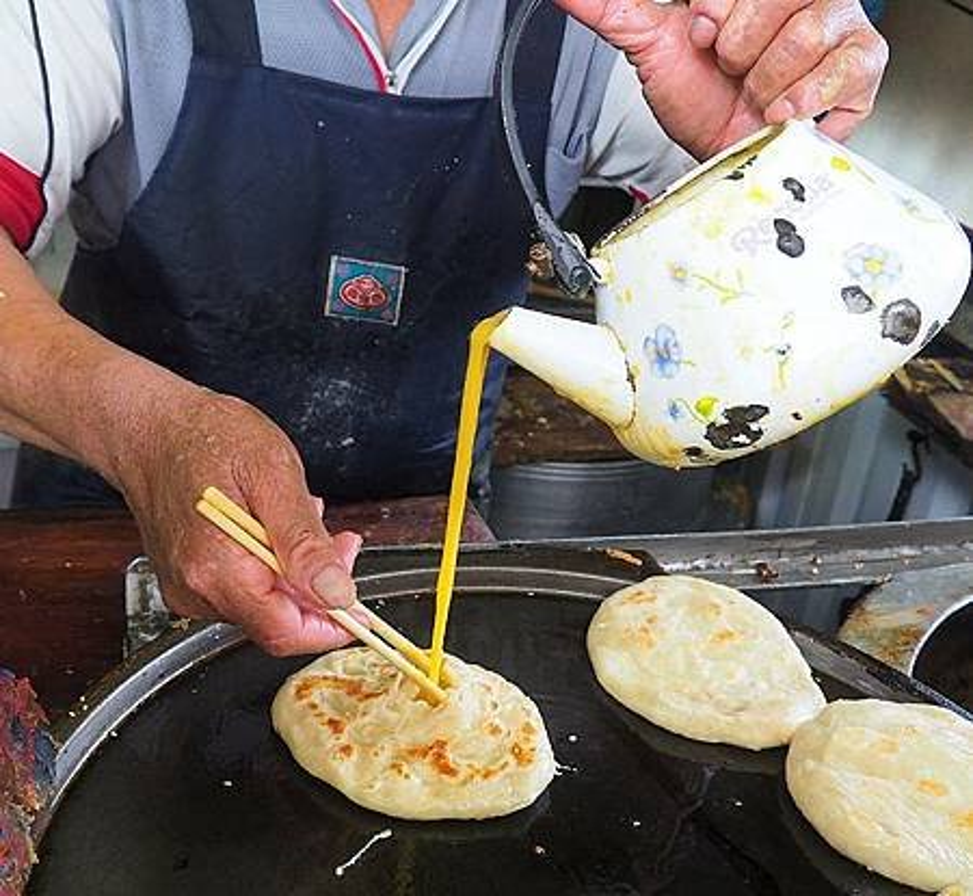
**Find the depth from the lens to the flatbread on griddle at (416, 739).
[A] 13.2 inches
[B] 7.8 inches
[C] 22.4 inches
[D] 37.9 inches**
D

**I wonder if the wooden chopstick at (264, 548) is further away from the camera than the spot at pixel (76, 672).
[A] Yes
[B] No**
B

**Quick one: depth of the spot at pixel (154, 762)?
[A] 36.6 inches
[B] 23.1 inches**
A

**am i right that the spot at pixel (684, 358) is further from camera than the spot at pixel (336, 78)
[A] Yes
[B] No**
B

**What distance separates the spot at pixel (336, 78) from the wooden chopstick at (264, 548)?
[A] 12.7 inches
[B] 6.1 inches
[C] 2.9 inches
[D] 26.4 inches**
A

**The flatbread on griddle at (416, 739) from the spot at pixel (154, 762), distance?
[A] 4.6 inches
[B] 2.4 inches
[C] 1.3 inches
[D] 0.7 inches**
A

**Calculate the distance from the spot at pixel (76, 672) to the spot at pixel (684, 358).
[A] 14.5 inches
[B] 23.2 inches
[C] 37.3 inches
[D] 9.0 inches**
A

